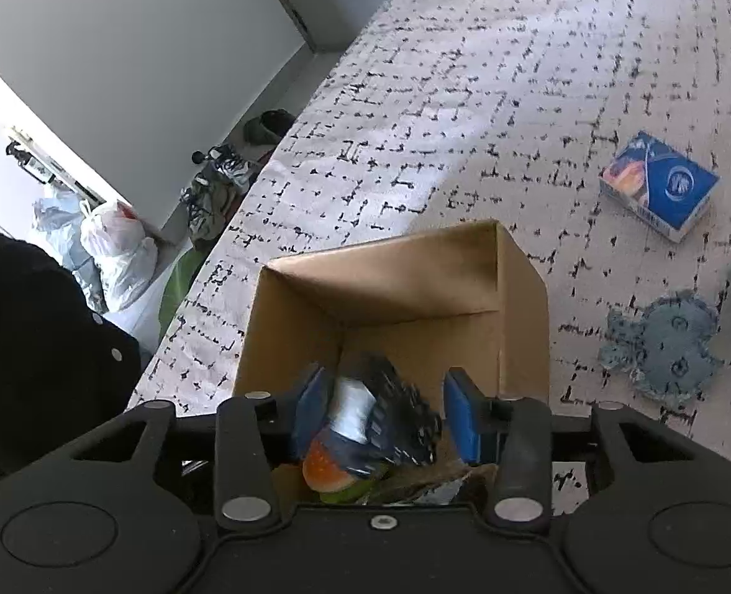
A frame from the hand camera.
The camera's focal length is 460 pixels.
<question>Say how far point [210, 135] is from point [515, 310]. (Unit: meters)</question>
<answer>1.447 m</answer>
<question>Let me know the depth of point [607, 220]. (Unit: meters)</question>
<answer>0.280 m</answer>
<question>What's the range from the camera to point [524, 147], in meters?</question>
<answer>0.344 m</answer>
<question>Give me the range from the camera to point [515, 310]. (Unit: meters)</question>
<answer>0.197 m</answer>
